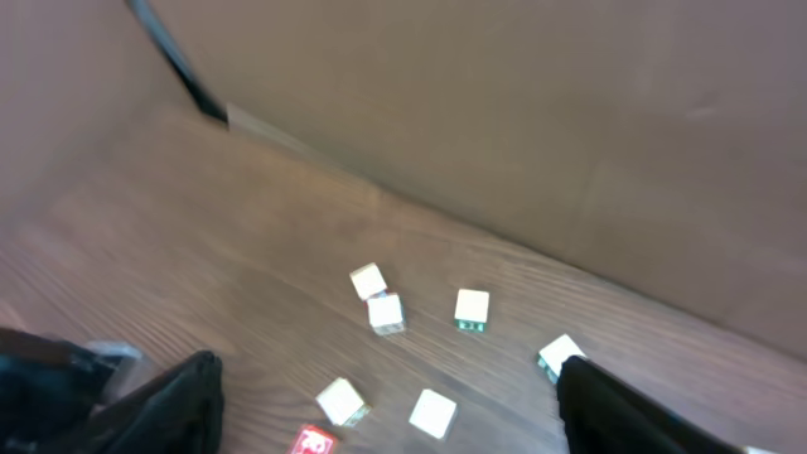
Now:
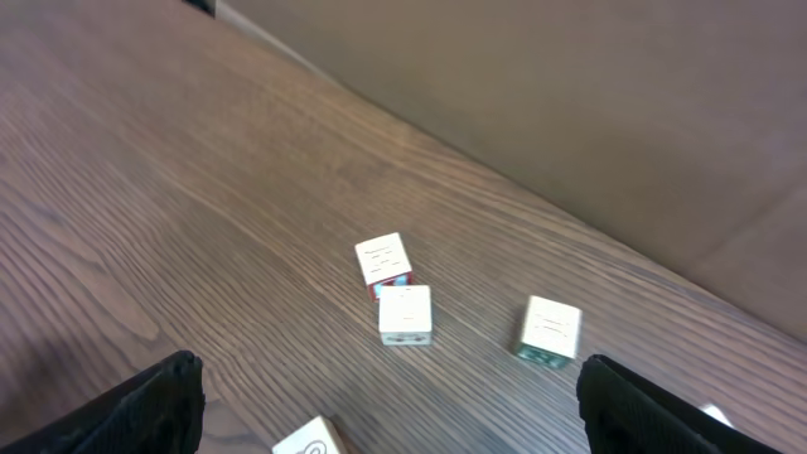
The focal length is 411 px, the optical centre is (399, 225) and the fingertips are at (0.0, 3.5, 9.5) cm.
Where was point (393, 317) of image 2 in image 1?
[378, 316]
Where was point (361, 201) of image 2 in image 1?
[352, 246]
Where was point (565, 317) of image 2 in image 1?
[480, 298]
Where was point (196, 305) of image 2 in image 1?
[258, 331]
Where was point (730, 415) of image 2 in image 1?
[589, 342]
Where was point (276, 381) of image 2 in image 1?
[316, 367]
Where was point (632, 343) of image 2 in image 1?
[530, 309]
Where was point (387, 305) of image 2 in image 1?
[373, 310]
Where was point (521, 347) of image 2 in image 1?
[457, 322]
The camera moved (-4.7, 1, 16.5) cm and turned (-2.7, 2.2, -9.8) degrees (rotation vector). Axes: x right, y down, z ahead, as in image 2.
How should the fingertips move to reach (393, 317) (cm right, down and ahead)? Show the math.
Match in image 1: (378, 316)
Lens distortion: small
Without the rotation = (378, 316) rotated by (2.7, -2.2, 9.8) degrees = (349, 290)
Shift in x = 349 - 393 = -44 px
Pixels from centre = 349 - 399 = -50 px
Depth = (focal length * move right - pixels from centre * move ahead) / shift = (411 * (-4.7) - (-50) * 16.5) / (-44) = (-1931.7 - (-825)) / (-44) = -1106.7 / (-44) = 25.2 cm
Right of the camera = (x - centre x) * depth / focal length = (393 - 399) * 25.2 / 411 = -0.4 cm
Down from the camera = (y - centre y) * depth / focal length = (317 - 225) * 25.2 / 411 = 5.6 cm
Offset = (right, down, depth) - fingertips = (-0.4, 5.6, 25.2) - (0.0, 3.5, 9.5) = (-0.4, 2.1, 15.7) cm
Would closing now pinch that exact spot? no
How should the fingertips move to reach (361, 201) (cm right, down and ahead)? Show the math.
Match in image 1: (352, 246)
Lens distortion: small
Without the rotation = (352, 246) rotated by (2.7, -2.2, 9.8) degrees = (335, 217)
Shift in x = 335 - 361 = -26 px
Pixels from centre = 335 - 399 = -64 px
Depth = (focal length * move right - pixels from centre * move ahead) / shift = (411 * (-4.7) - (-64) * 16.5) / (-26) = (-1931.7 - (-1056)) / (-26) = -875.7 / (-26) = 33.7 cm
Right of the camera = (x - centre x) * depth / focal length = (361 - 399) * 33.7 / 411 = -3.1 cm
Down from the camera = (y - centre y) * depth / focal length = (201 - 225) * 33.7 / 411 = -2.0 cm
Offset = (right, down, depth) - fingertips = (-3.1, -2.0, 33.7) - (0.0, 3.5, 9.5) = (-3.1, -5.5, 24.2) cm
Would closing now pinch that exact spot? no
